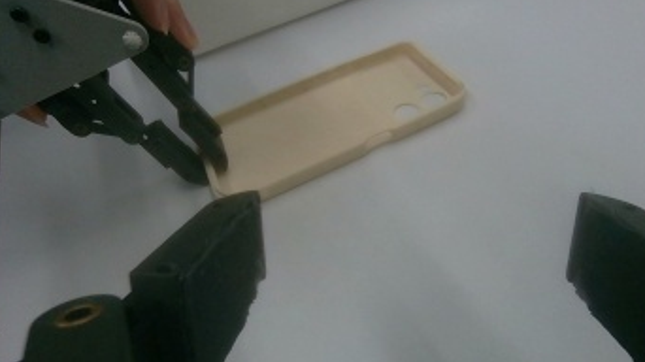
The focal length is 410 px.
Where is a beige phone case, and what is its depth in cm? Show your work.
Pixel: (315, 125)
Opposite edges: (207, 172), (445, 72)
Span in the image = √((445 − 207)² + (172 − 72)²) = 258 px
Real span ≈ 17.0 cm
Depth = focal length × real span ÷ span in the image = 410 × 17.0 ÷ 258 = 27.0 cm
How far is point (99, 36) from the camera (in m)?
0.17
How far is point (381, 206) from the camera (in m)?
0.22
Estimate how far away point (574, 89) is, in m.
0.27
